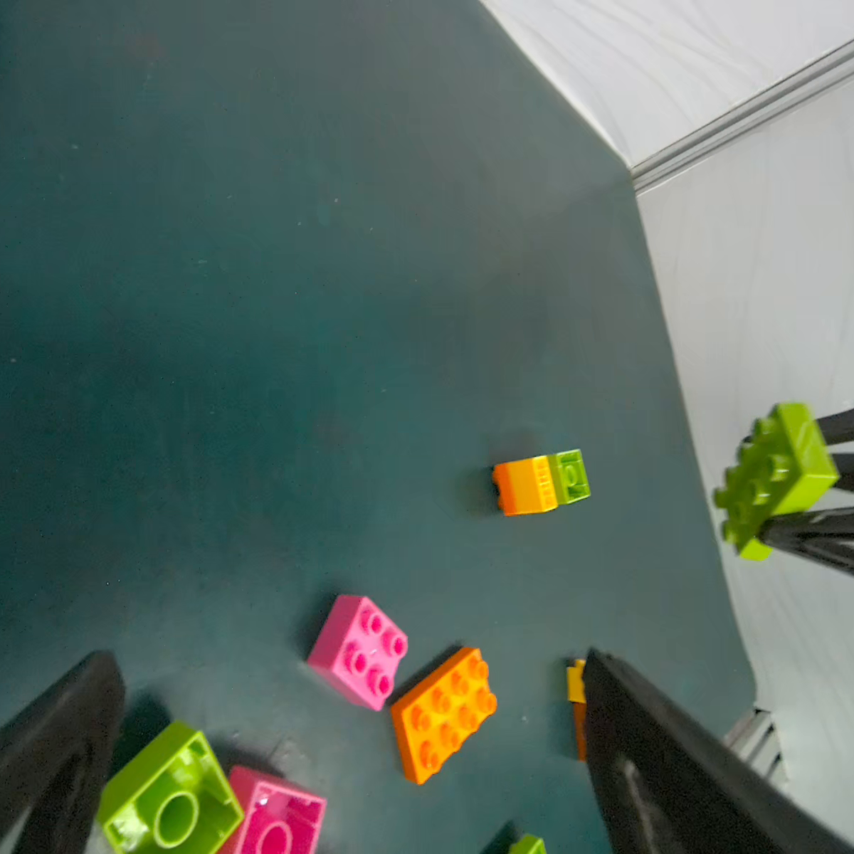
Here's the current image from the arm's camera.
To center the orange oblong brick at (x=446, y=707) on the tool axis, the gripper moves 43 mm right and 132 mm down.
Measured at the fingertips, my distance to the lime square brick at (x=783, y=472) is 171 mm.
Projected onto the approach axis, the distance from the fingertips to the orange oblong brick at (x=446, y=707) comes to 83 mm.
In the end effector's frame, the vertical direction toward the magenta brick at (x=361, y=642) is down.
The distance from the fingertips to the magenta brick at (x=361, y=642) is 110 mm.
